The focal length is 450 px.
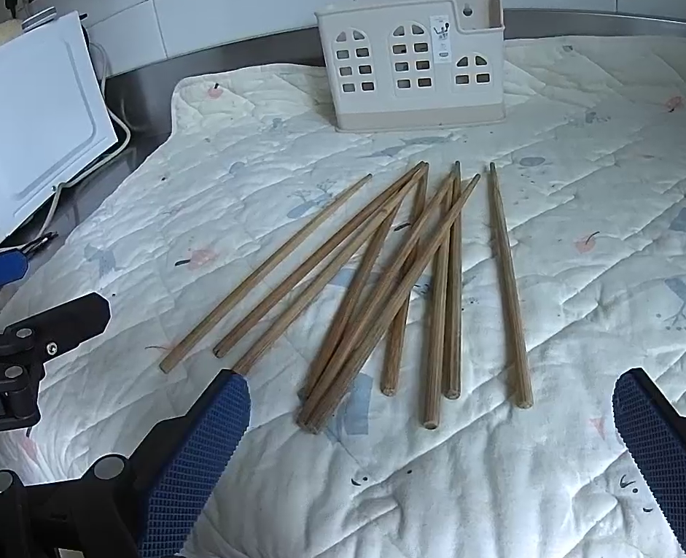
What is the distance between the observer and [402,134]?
0.459 metres

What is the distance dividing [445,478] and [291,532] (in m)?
0.073

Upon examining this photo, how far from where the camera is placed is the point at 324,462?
20.0 cm

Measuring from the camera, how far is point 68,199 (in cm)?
59.4

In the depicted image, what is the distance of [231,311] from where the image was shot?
0.981 ft

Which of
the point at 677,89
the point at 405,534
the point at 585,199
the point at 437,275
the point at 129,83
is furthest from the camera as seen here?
the point at 129,83

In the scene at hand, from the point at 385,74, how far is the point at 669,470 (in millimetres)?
449

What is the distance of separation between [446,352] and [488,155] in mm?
240

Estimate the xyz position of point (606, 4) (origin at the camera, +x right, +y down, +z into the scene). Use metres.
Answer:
(0.302, -0.330, 0.393)

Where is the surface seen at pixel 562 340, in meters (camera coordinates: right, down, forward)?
(0.115, 0.034, 0.218)

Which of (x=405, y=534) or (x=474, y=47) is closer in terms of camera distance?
(x=405, y=534)

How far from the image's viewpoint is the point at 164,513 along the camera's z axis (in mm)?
72

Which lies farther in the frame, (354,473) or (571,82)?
(571,82)

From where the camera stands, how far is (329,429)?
0.213m

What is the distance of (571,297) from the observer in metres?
0.238

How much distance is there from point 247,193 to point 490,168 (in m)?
0.228

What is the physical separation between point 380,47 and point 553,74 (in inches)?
8.34

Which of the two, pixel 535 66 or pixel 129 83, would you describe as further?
pixel 129 83

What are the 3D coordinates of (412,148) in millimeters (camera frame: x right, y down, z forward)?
(68, -130, 430)

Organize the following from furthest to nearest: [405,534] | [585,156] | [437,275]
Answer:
[585,156], [437,275], [405,534]

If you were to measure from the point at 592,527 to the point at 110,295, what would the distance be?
0.367 metres

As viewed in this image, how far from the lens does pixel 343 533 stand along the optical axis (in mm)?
172

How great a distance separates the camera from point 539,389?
0.200 meters
